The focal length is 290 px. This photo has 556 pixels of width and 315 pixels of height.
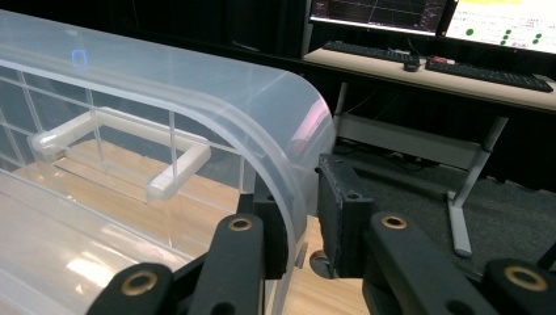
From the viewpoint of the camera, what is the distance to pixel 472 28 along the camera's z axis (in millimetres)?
1197

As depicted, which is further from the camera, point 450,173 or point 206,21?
point 450,173

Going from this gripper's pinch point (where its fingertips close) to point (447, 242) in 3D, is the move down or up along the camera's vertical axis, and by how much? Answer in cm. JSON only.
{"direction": "down", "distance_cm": 39.6}

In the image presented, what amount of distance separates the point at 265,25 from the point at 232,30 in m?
0.538

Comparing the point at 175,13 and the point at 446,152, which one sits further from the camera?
the point at 446,152

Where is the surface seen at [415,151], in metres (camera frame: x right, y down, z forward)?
(0.771, -0.038, 1.582)

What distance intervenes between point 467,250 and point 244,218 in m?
1.542

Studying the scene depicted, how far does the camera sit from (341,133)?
5.602 ft

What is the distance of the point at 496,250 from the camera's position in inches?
52.90

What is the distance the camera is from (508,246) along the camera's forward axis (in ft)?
4.509

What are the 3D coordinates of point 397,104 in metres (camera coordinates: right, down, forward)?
(0.743, -0.331, 1.739)

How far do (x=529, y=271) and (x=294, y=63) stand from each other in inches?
41.36

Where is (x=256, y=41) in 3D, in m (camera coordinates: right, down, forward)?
(-0.130, -0.743, 1.803)

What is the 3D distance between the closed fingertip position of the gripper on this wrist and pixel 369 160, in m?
1.943

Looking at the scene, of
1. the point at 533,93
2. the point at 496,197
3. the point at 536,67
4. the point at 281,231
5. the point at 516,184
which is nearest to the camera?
the point at 281,231

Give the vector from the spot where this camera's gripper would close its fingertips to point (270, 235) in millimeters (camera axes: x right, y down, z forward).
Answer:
(-11, 14, -31)

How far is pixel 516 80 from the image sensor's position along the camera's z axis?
1.092 m

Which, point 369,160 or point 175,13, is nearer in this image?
point 175,13

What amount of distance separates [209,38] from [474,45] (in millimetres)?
1190

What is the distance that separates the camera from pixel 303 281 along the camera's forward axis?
0.361 metres

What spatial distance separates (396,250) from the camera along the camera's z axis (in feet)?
0.200

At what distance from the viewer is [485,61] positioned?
1310 mm

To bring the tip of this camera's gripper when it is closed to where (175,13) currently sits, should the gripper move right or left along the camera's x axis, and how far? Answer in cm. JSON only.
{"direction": "left", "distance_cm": 47.7}

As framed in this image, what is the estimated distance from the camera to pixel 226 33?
132.4cm

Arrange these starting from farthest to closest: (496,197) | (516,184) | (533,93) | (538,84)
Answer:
(516,184)
(496,197)
(538,84)
(533,93)

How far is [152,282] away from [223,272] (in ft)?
0.045

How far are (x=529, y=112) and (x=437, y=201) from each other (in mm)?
873
